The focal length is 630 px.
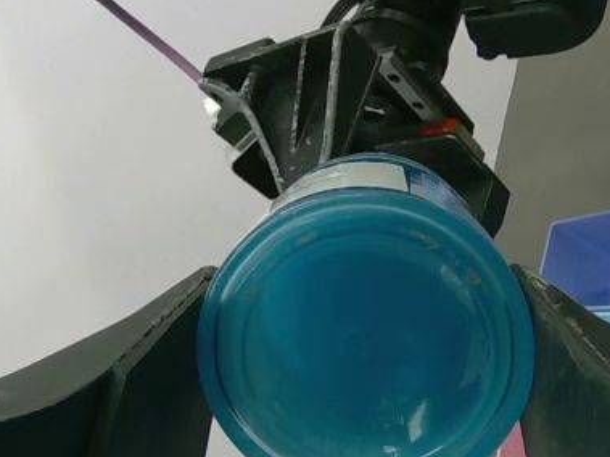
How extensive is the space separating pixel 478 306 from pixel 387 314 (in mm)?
17

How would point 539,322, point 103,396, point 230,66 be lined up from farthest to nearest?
1. point 230,66
2. point 539,322
3. point 103,396

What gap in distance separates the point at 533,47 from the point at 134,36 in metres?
0.42

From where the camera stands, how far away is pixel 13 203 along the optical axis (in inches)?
21.81

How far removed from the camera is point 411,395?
4.69 inches

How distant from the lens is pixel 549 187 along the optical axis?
0.61 m

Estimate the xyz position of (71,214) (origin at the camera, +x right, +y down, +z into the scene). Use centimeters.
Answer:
(-20.3, -1.2, 56.8)

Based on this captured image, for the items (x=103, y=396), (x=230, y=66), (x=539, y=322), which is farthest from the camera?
(x=230, y=66)

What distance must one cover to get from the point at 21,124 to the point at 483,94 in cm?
50.1

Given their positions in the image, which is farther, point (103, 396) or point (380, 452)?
point (380, 452)

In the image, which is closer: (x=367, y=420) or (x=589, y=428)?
(x=589, y=428)

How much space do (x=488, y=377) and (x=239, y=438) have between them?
0.05m

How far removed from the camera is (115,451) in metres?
0.09

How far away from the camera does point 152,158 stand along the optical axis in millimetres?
600

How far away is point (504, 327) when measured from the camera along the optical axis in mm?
115

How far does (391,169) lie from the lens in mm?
134

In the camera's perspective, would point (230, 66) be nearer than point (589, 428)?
No

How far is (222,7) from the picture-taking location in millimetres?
648

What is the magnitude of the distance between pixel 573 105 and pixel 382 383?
0.59 m

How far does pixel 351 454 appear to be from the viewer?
0.12 meters

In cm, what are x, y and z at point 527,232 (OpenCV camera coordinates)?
(22.4, 0.4, 61.8)

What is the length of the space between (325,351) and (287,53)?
0.608ft

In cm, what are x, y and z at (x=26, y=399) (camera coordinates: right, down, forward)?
(-3.3, 2.0, 7.8)
